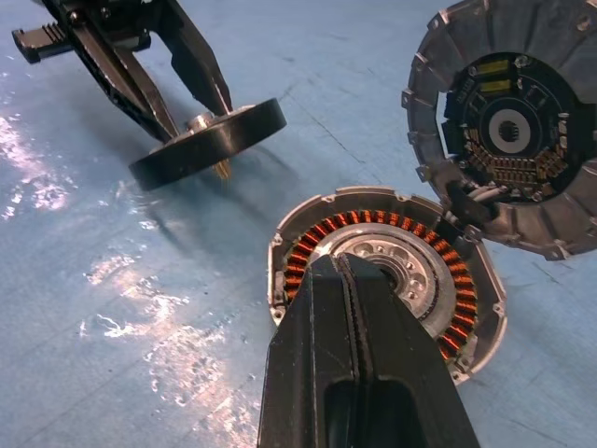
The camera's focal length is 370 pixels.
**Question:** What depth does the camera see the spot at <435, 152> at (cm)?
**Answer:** 15.6 centimetres

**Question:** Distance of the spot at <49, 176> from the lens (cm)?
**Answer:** 21.4 centimetres

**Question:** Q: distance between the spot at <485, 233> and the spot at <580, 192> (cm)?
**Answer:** 4.2 centimetres

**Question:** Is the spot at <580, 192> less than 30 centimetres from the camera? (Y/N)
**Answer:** Y

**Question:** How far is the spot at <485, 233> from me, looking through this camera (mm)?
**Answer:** 148 millimetres

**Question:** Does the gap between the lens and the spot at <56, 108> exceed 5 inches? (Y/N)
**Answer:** Y

